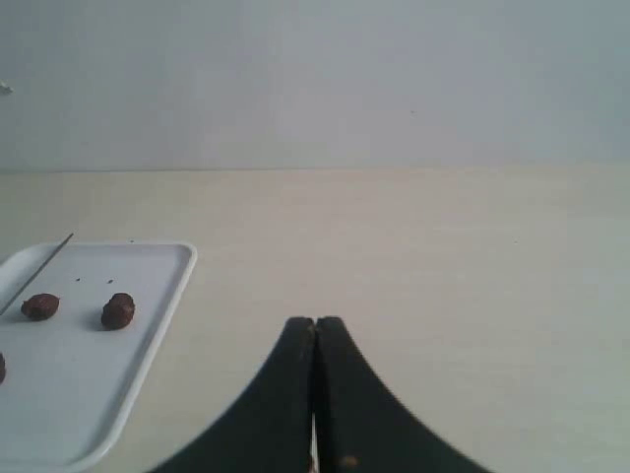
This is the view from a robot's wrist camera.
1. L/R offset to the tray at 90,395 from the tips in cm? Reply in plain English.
My estimate is 15.9 cm to the left.
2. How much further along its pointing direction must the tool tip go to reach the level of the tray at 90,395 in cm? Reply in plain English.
About 18.8 cm, forward only.
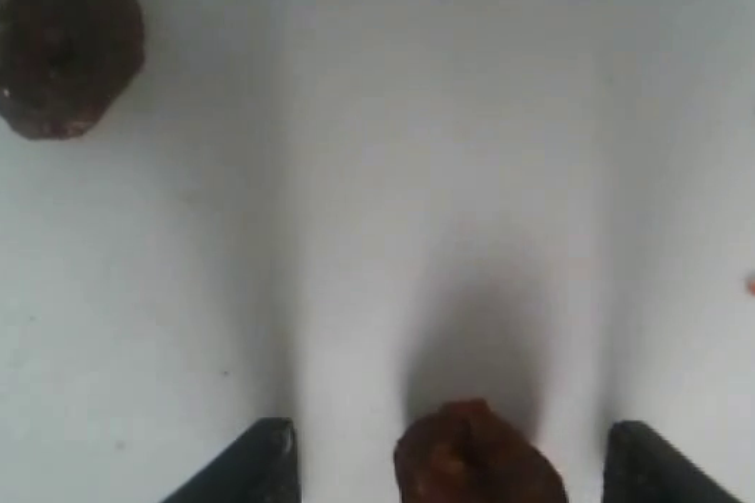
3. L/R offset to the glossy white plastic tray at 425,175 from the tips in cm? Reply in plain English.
My estimate is 0.4 cm to the left.
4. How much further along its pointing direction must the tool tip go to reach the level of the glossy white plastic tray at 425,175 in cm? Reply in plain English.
About 2.7 cm, forward only.
